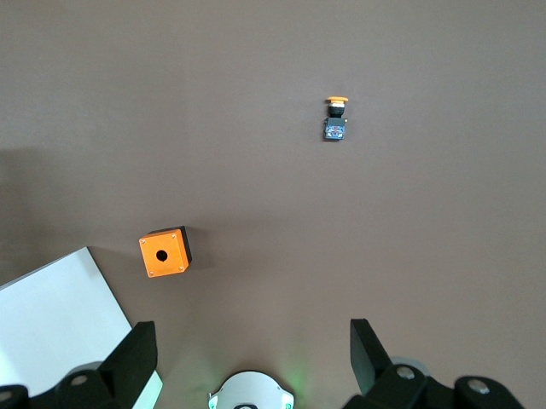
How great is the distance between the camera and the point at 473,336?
0.709 meters

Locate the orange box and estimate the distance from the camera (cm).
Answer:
(165, 252), 62.7 cm

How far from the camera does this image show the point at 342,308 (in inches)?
27.57

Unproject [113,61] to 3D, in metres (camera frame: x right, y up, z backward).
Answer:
(-0.305, 0.274, -0.620)

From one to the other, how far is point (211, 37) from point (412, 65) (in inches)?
14.99

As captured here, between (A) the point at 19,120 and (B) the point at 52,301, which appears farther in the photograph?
(A) the point at 19,120

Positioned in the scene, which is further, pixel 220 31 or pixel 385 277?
pixel 385 277

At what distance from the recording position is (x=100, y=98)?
0.632 meters

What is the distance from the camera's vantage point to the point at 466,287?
2.266 ft

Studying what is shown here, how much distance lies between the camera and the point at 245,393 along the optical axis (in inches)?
26.72

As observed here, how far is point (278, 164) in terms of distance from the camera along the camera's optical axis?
650 mm

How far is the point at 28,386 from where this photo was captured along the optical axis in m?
0.426

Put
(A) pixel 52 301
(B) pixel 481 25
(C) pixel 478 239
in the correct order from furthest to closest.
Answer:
(C) pixel 478 239, (B) pixel 481 25, (A) pixel 52 301

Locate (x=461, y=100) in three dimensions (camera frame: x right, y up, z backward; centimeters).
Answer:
(35.8, 20.3, -62.7)

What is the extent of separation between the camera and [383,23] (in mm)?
604

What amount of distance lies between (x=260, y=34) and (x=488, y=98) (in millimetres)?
450

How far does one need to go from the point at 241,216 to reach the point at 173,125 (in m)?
0.220

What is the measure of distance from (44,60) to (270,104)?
0.437 meters

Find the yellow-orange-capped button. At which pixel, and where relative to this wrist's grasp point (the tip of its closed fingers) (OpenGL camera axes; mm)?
(335,118), offset (123, 221, -446)

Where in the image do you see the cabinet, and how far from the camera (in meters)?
(51, 323), 0.507 meters
